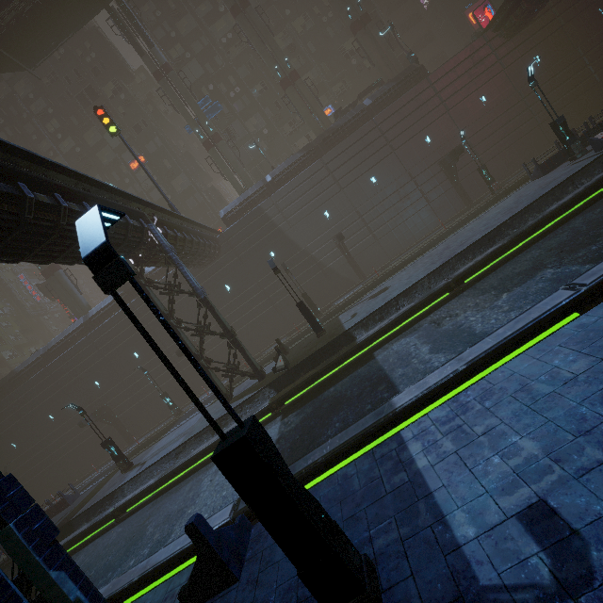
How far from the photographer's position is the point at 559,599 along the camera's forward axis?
256 cm

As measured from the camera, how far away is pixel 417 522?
397cm

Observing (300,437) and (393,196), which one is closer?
(300,437)

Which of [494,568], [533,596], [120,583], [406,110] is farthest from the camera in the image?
[406,110]

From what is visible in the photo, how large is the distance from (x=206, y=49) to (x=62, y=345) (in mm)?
40171

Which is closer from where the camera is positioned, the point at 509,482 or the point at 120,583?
the point at 509,482

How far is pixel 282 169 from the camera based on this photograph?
29.8 meters

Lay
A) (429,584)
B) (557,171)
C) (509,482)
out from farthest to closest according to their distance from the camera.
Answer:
(557,171)
(509,482)
(429,584)

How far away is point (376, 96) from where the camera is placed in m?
28.8

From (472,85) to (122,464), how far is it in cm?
4170

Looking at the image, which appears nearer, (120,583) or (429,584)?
(429,584)

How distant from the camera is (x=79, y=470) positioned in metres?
33.5

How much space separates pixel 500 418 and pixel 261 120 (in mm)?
44154

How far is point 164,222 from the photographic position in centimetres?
1903

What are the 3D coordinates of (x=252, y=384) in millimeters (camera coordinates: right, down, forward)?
(-2985, 5129, 18547)

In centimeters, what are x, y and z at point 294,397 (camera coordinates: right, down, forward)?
(-34, 457, 1440)

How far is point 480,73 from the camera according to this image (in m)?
27.6

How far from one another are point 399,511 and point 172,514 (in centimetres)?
1145

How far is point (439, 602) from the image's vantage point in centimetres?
307

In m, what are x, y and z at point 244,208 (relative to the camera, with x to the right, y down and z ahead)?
(-5.71, -9.30, 30.22)

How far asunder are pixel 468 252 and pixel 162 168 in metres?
40.5

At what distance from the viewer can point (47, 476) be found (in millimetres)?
33688

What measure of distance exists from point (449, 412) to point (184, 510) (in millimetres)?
11328
